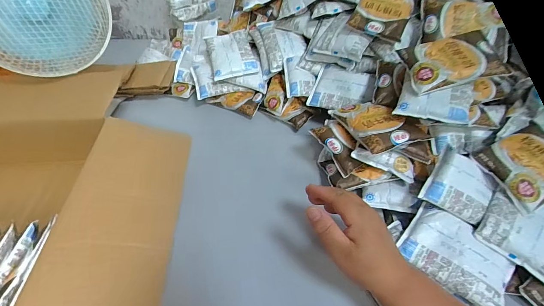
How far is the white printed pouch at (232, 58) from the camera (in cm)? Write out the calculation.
Edge pixels: (212, 72), (258, 62)
Real size ~ 10.3 cm
Size in the image = sqrt((258 - 212)**2 + (72 - 62)**2) = 47 px
Focal length ~ 290 px
Depth = focal length * real size / size in the image = 290 * 10.3 / 47 = 63.6 cm
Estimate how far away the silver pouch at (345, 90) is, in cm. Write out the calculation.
Edge pixels: (312, 88), (374, 87)
Real size ~ 11.7 cm
Size in the image = sqrt((374 - 312)**2 + (88 - 87)**2) = 62 px
Depth = focal length * real size / size in the image = 290 * 11.7 / 62 = 54.7 cm
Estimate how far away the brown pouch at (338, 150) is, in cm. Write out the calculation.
Edge pixels: (325, 121), (359, 166)
Real size ~ 9.0 cm
Size in the image = sqrt((359 - 325)**2 + (166 - 121)**2) = 56 px
Depth = focal length * real size / size in the image = 290 * 9.0 / 56 = 46.6 cm
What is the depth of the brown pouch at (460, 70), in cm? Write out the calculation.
Edge pixels: (411, 85), (504, 64)
Real size ~ 14.3 cm
Size in the image = sqrt((504 - 411)**2 + (85 - 64)**2) = 95 px
Depth = focal length * real size / size in the image = 290 * 14.3 / 95 = 43.7 cm
